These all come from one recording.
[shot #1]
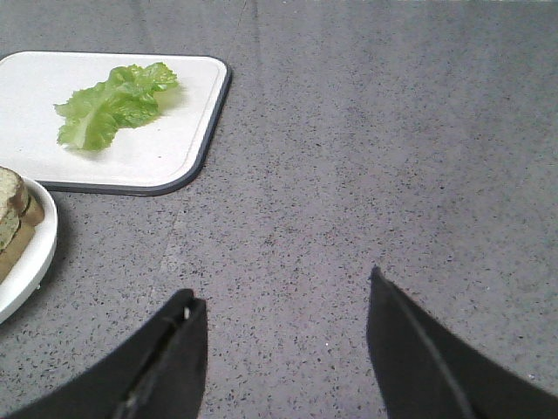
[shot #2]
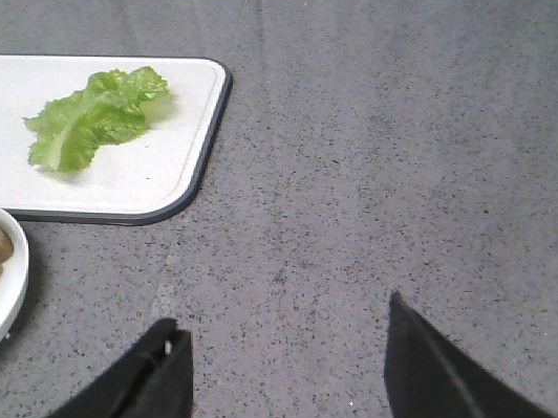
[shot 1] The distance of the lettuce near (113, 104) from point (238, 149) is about 15 cm.
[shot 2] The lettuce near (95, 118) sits 47 cm from the camera.
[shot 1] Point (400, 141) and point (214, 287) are 24 cm apart.
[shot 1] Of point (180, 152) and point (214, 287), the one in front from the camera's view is point (214, 287).
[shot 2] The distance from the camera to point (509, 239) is 37 cm.
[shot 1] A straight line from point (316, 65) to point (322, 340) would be 37 cm long.
